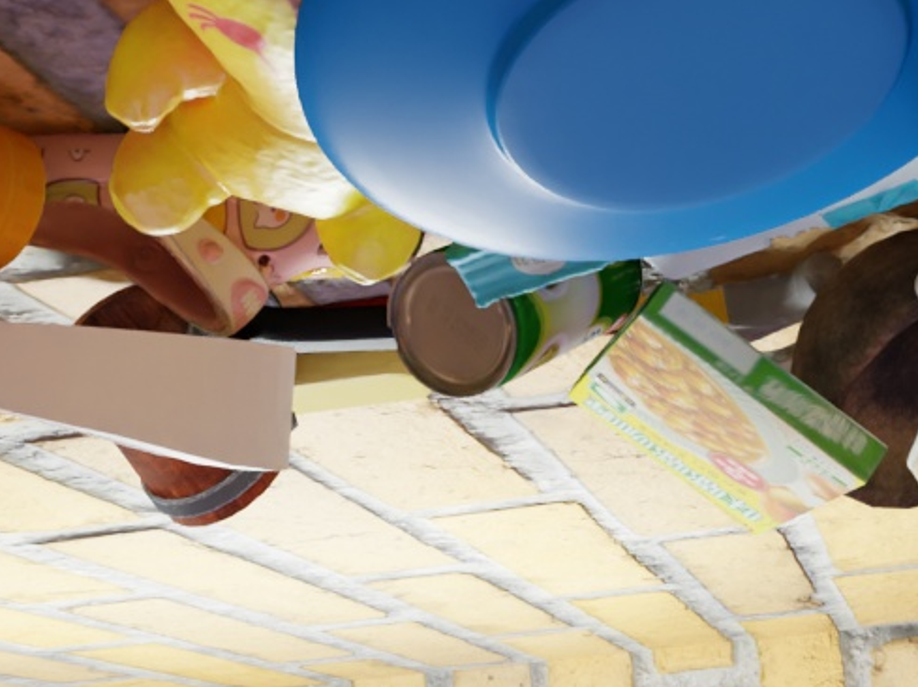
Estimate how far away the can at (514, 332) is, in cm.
78.0
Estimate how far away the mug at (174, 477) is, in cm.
89.8
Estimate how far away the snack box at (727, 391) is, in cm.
87.4
